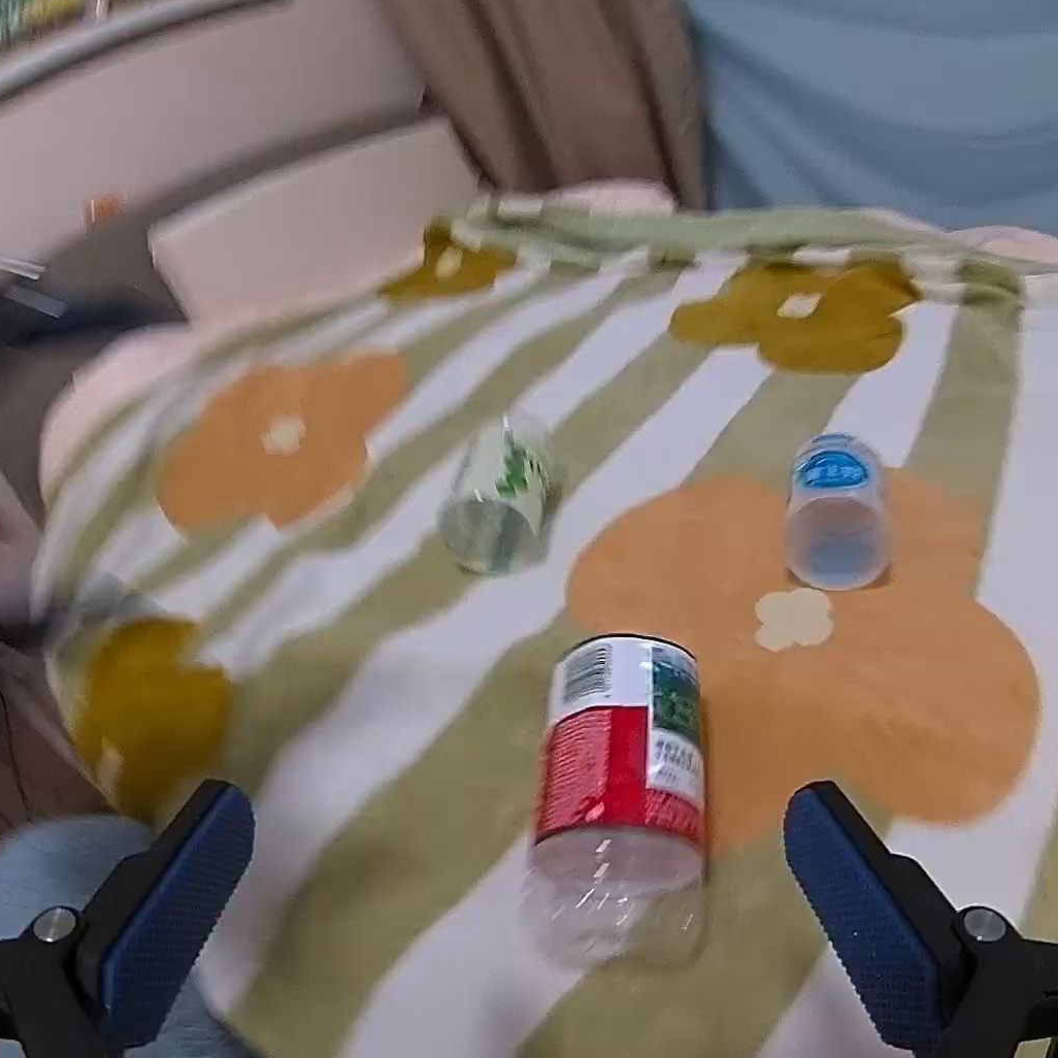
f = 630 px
Relative to the red-labelled cup at (622, 789), does the green-labelled cup at (499, 507) belong to the background or the foreground of the shot?

The background.

At a constant speed, which of the green-labelled cup at (499, 507) or the red-labelled cup at (622, 789) would the camera reach later if heading straight for it?

The green-labelled cup.

A crop window is centered on the blue-labelled cup at (834, 513). To re-center it on the red-labelled cup at (622, 789), which way should it slide, right or left?

Left.

In this frame rotated by 180 degrees, is the blue-labelled cup at (834, 513) to the left or right of the red-labelled cup at (622, 789)?

Left.

